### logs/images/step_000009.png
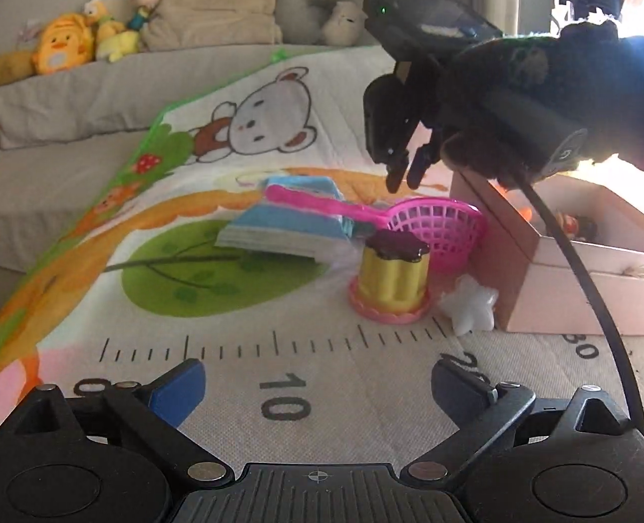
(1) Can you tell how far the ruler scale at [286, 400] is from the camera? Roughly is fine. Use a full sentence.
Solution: The ruler scale at [286, 400] has a depth from the camera of 17 cm.
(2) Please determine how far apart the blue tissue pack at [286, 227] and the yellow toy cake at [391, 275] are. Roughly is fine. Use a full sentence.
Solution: Measured in 3D, the distance from the blue tissue pack at [286, 227] to the yellow toy cake at [391, 275] is 9 cm.
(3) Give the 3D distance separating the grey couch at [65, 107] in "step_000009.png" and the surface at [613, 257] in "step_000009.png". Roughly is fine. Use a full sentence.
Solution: The grey couch at [65, 107] in "step_000009.png" and the surface at [613, 257] in "step_000009.png" sit about 152 cm from each other.
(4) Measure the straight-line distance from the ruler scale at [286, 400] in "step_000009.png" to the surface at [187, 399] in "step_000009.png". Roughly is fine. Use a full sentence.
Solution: Between the ruler scale at [286, 400] in "step_000009.png" and the surface at [187, 399] in "step_000009.png", the distance is 6 cm.
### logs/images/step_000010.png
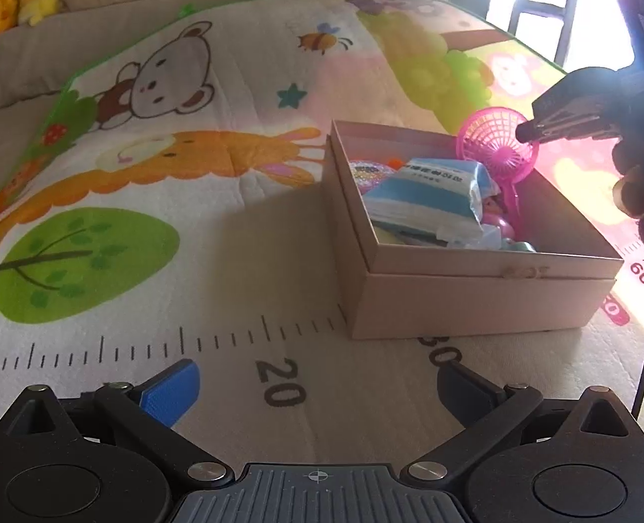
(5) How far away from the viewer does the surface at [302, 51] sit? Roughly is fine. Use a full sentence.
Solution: The distance between the lens and the surface at [302, 51] is 51 cm.
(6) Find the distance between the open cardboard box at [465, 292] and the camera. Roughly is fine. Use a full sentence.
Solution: The open cardboard box at [465, 292] lies at roughly 20 cm from the camera.
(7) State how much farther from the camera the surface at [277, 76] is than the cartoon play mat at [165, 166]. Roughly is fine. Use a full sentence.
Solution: Seen from the camera, the surface at [277, 76] lies further off than the cartoon play mat at [165, 166] by about 16 cm.
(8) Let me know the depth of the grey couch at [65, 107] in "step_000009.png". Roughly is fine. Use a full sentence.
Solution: The grey couch at [65, 107] in "step_000009.png" is at a depth of 105 cm.
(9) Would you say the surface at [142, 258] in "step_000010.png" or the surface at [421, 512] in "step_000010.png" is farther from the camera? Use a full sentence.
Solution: Depth comparison of the surface at [142, 258] in "step_000010.png" and the surface at [421, 512] in "step_000010.png": the farther is the surface at [142, 258] in "step_000010.png".
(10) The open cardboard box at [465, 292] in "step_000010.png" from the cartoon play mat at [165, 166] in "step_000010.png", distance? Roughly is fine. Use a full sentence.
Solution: Taking depth into account, the open cardboard box at [465, 292] in "step_000010.png" and the cartoon play mat at [165, 166] in "step_000010.png" are 32 cm apart.
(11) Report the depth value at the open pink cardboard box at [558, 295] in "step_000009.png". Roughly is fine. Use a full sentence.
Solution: Seen from the camera, the open pink cardboard box at [558, 295] in "step_000009.png" lies at a depth of 20 cm.
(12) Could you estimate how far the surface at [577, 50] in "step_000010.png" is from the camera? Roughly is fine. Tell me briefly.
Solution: The depth of the surface at [577, 50] in "step_000010.png" is 197 cm.
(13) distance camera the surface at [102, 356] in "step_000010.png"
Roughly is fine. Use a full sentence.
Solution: Relative to the camera, the surface at [102, 356] in "step_000010.png" sits at a depth of 19 cm.
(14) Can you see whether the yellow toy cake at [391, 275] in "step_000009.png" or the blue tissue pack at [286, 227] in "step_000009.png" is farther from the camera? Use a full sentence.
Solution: Of the yellow toy cake at [391, 275] in "step_000009.png" and the blue tissue pack at [286, 227] in "step_000009.png", the camera is farther from the blue tissue pack.
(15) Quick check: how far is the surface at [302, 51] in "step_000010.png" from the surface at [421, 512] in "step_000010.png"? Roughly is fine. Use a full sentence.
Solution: A string stretched from the surface at [302, 51] in "step_000010.png" to the surface at [421, 512] in "step_000010.png" would measure 59 cm.
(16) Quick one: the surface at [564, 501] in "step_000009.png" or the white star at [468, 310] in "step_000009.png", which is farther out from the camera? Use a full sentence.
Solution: Seen from the camera, of the white star at [468, 310] in "step_000009.png" and the surface at [564, 501] in "step_000009.png" the further one is the white star at [468, 310] in "step_000009.png".
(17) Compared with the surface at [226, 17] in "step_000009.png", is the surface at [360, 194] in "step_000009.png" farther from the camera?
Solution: No.
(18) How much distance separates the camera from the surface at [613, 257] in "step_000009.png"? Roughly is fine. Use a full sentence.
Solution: The camera is separated from the surface at [613, 257] in "step_000009.png" by 19 cm.
